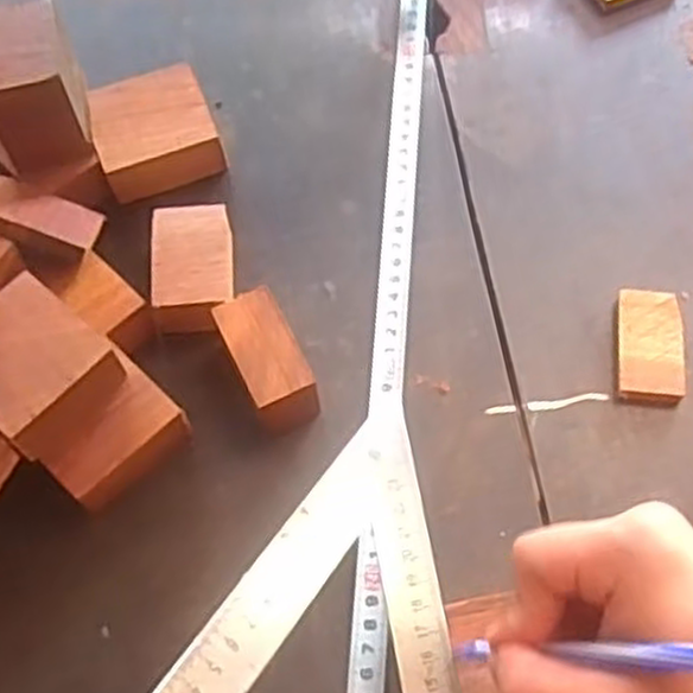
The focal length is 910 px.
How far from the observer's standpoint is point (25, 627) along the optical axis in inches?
15.57

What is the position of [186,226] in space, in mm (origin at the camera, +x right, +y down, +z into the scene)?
(-77, -58, 448)

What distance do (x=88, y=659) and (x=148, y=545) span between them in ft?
0.17

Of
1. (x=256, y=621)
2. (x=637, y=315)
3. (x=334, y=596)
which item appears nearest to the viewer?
(x=256, y=621)

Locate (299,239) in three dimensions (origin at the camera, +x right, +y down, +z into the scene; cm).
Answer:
(-2.4, -5.6, 47.6)

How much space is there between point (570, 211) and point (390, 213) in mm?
93

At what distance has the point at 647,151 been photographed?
19.17 inches

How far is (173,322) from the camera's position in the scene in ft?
1.42

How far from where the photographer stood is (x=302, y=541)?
0.34 meters

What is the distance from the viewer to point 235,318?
416mm

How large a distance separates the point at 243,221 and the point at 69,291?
0.10m

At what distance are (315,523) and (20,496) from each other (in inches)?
6.10

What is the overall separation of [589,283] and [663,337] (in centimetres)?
4.7

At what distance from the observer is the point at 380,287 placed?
458mm

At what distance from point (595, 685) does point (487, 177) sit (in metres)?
0.28

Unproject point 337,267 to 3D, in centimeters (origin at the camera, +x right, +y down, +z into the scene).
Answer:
(-0.4, -4.0, 46.6)

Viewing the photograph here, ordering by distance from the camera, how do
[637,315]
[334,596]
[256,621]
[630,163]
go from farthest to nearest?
[630,163] → [637,315] → [334,596] → [256,621]

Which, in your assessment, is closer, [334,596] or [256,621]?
[256,621]

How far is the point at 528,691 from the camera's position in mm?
294

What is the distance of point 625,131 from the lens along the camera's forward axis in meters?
0.49

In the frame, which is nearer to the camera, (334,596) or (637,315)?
(334,596)

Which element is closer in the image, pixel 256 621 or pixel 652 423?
pixel 256 621

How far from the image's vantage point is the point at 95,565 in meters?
0.41
